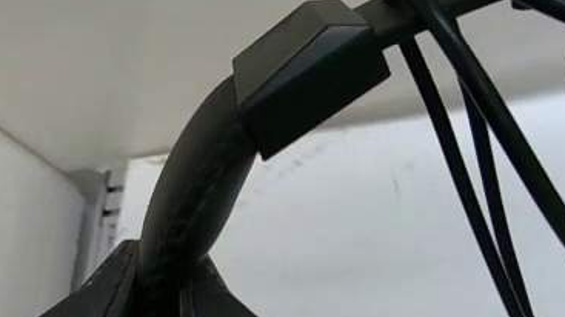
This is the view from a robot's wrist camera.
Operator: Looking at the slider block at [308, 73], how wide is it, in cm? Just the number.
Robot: 2.7
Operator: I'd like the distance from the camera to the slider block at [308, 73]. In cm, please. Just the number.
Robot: 10.5
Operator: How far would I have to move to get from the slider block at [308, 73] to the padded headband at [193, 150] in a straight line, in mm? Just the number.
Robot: 25
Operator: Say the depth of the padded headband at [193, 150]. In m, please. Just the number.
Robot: 0.111
